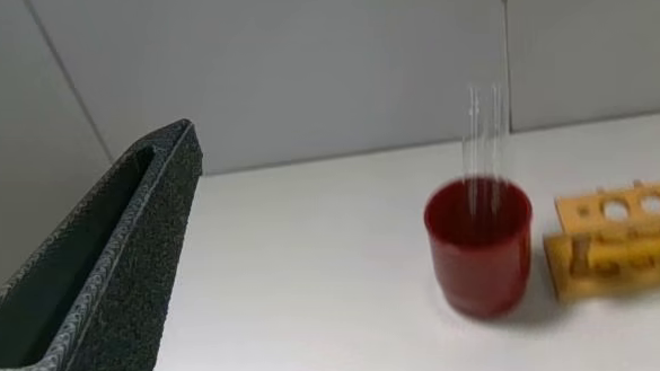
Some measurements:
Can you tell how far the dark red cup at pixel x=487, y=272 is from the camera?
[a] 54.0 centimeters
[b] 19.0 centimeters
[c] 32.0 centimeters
[a]

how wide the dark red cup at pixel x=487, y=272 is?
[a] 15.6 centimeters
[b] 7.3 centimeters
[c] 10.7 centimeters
[b]

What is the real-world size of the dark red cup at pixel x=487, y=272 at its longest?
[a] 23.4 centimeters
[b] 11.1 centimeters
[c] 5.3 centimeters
[b]

